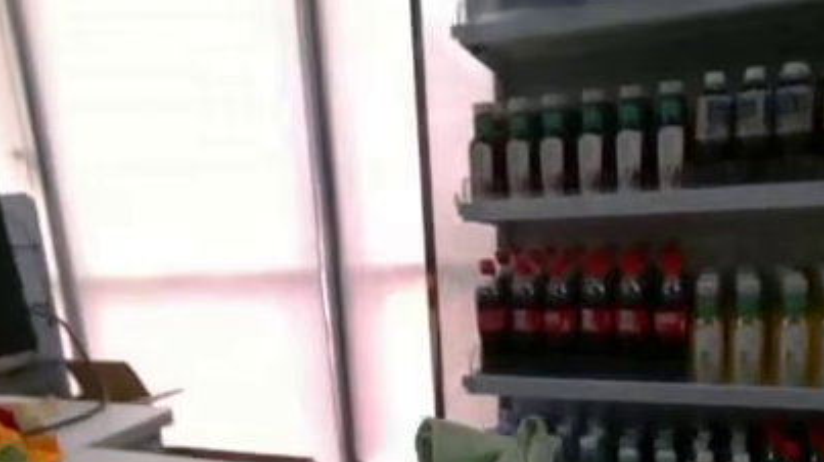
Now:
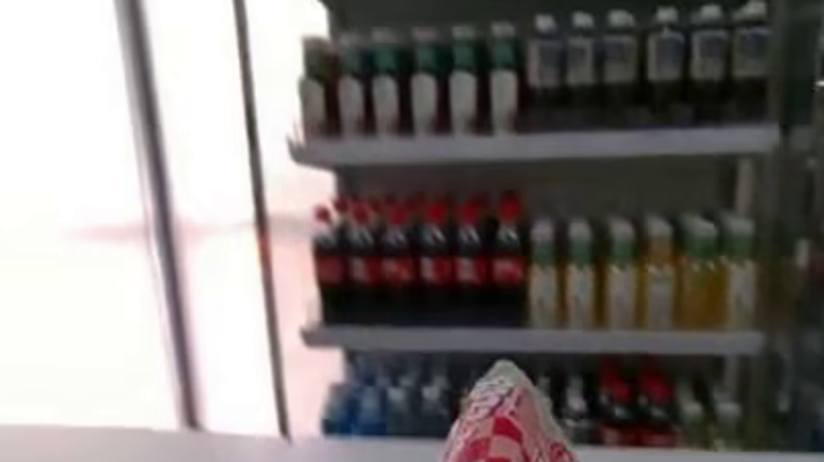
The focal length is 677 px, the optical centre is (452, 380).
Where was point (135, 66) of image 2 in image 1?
[317, 132]
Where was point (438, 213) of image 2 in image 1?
[599, 265]
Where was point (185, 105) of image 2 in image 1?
[358, 165]
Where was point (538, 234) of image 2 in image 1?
[703, 285]
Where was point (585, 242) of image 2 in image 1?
[754, 293]
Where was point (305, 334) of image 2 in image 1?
[466, 381]
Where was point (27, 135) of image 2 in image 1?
[223, 196]
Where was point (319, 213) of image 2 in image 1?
[485, 267]
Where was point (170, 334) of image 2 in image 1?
[336, 374]
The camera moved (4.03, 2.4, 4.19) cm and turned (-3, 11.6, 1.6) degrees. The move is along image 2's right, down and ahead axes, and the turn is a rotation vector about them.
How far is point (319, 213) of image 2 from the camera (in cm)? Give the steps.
Same point in image 1: (485, 267)
Lens distortion: small
With the camera's turn undone = (485, 267) rotated by (3, -11.6, -1.6) degrees = (343, 230)
Disparity in x = 343 - 319 = 24 px
Pixels from centre = 343 - 452 = -109 px
Depth = (focal length · move right - pixels from centre · move ahead) / disparity = (677 · 4.03 - (-109) · 4.19) / 24 = (2728.31 - (-456.71)) / 24 = 3185.02 / 24 = 132.7 cm
